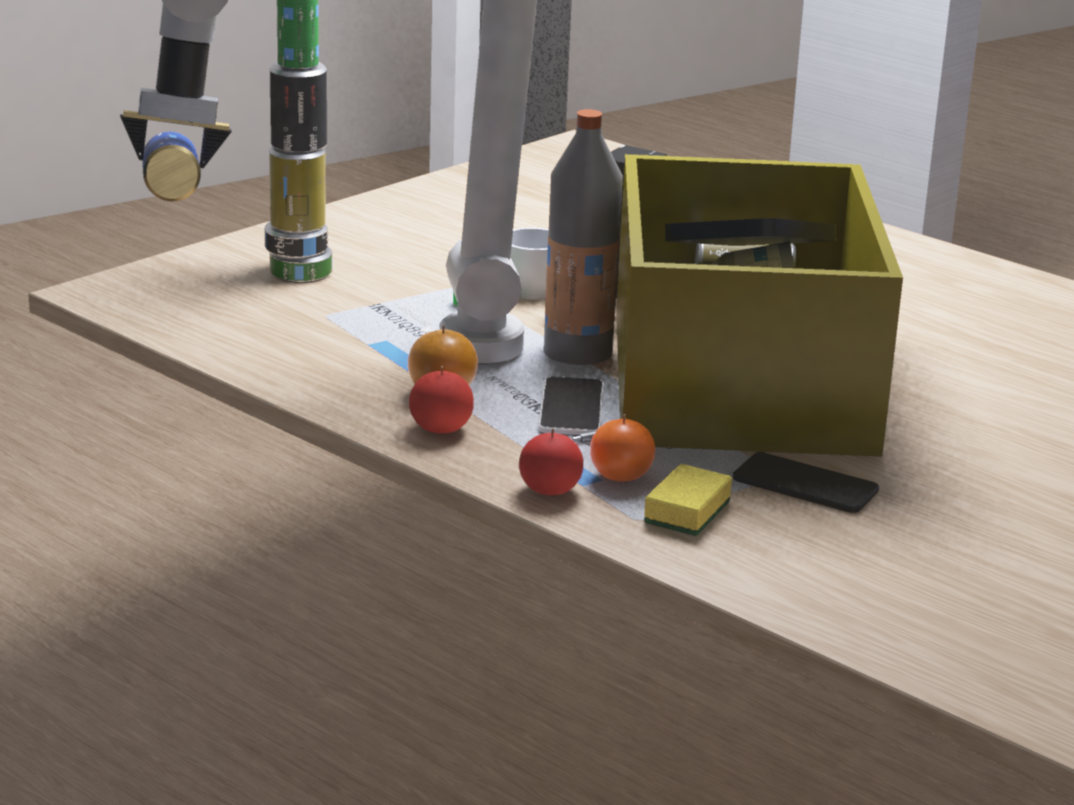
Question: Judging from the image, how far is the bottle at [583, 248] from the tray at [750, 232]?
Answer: 0.25 meters

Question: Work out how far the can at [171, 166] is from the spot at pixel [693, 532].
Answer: 0.74 meters

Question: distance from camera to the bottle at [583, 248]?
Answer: 2.57 meters

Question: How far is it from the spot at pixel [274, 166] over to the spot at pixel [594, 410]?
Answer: 0.60 meters

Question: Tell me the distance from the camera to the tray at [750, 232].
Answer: 2.40 meters

